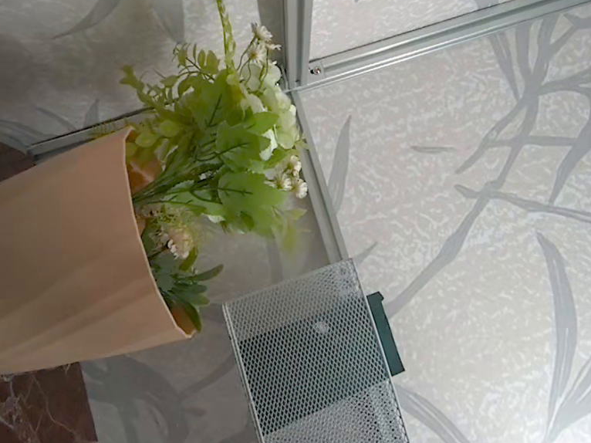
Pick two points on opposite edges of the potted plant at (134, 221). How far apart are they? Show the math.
True size: about 18.5 cm
Edge pixels: (73, 148), (204, 303)
Size in the image = sqrt((204 - 73)^2 + (303 - 148)^2) = 203 px
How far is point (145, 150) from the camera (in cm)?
51.5
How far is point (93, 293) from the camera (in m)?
0.422
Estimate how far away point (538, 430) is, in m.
0.775
